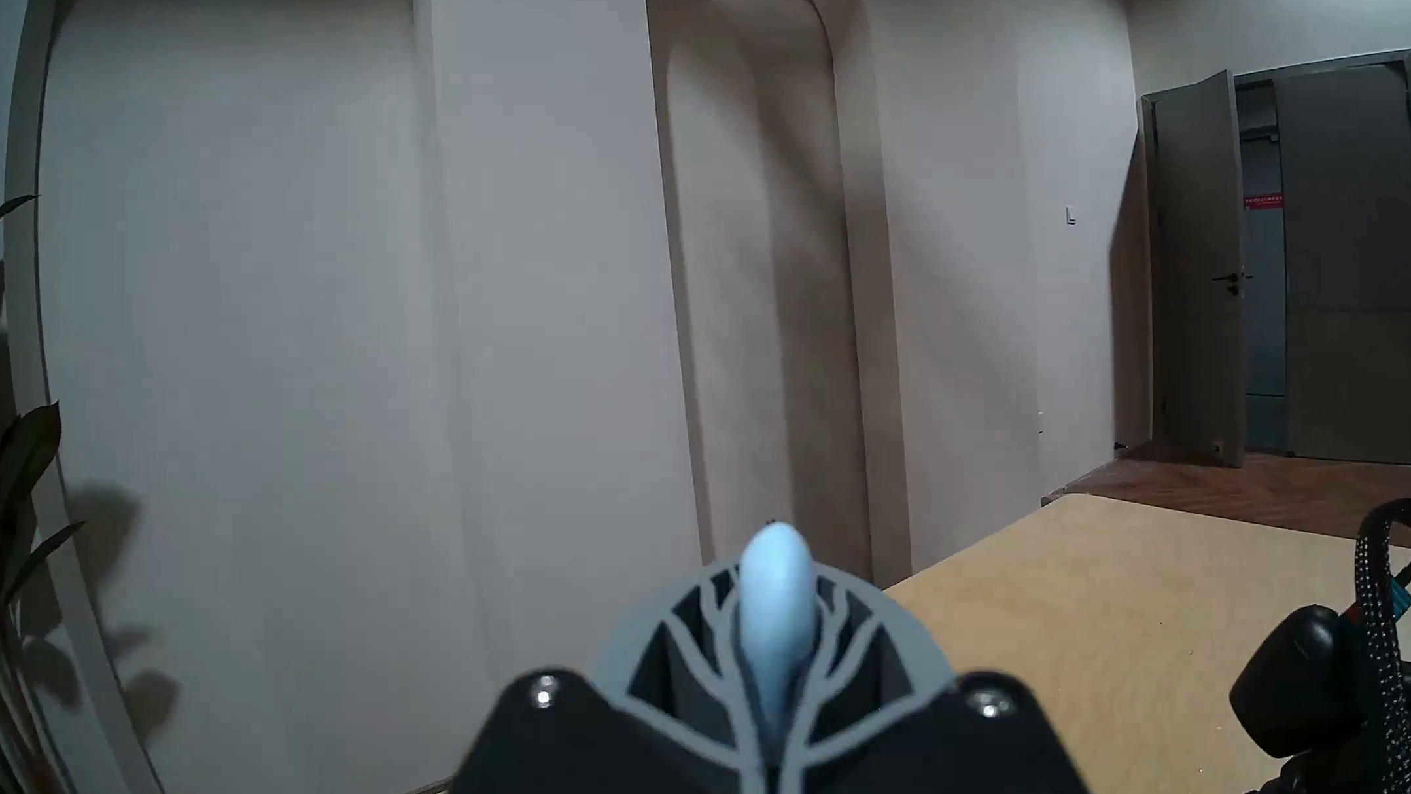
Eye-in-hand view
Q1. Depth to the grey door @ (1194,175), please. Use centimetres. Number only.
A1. 348.2

